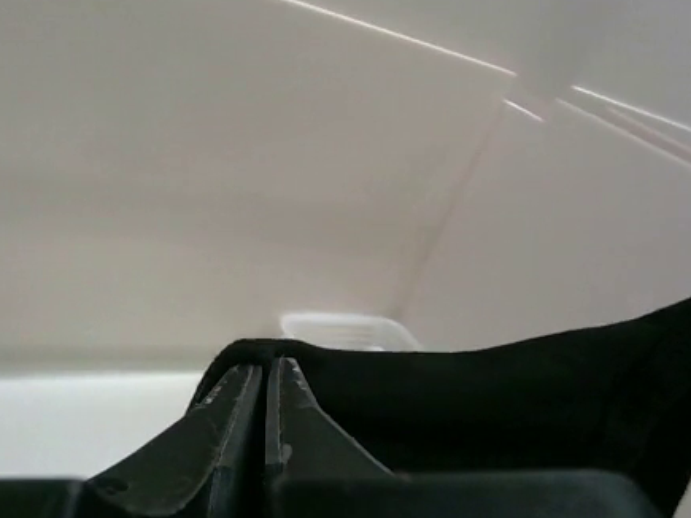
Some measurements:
Input: The point at (583, 0) — depth in centimeters?
Output: 96.2 cm
Input: Seen from the camera, which is farther off, the point at (24, 10) or the point at (185, 309)?
Output: the point at (185, 309)
Input: What's the range from the camera to the point at (199, 124) in centimeters?
Output: 73.9 cm
